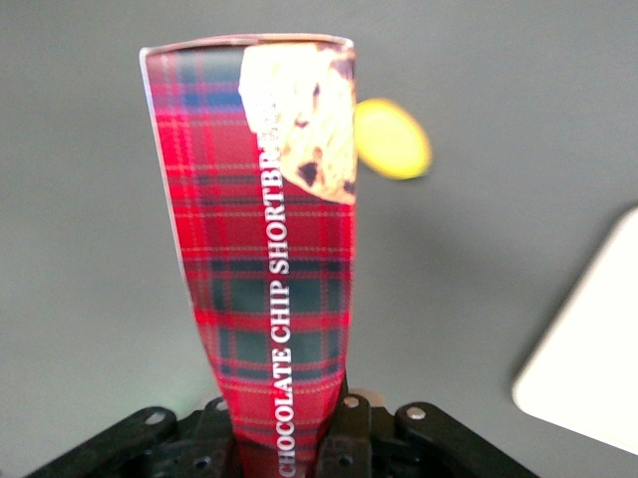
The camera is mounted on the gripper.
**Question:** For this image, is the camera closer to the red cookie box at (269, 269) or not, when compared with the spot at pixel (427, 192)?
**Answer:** yes

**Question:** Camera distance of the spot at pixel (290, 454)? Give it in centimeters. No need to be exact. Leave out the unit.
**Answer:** 10

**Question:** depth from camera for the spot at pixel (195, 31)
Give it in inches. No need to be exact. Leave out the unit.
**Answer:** 14

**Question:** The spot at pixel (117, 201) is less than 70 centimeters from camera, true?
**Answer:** yes

